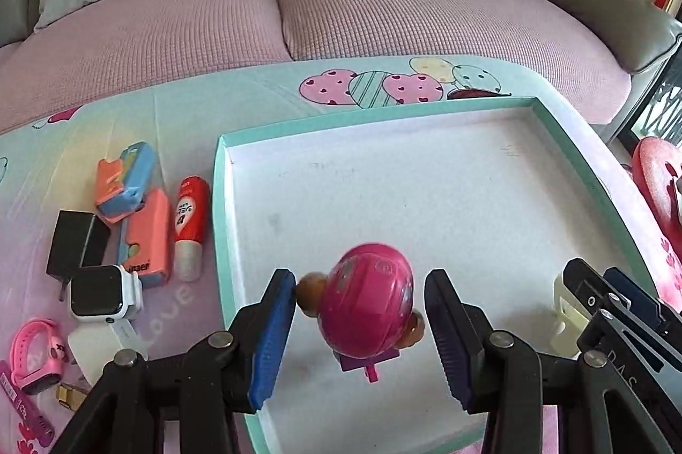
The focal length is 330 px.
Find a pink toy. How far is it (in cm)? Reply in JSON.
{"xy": [368, 316], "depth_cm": 9.6}
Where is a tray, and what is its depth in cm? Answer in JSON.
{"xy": [222, 232], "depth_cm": 18.6}
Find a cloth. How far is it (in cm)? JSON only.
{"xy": [177, 299], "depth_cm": 18.3}
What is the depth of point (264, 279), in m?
0.20
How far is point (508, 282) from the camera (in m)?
0.20
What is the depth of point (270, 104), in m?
0.29
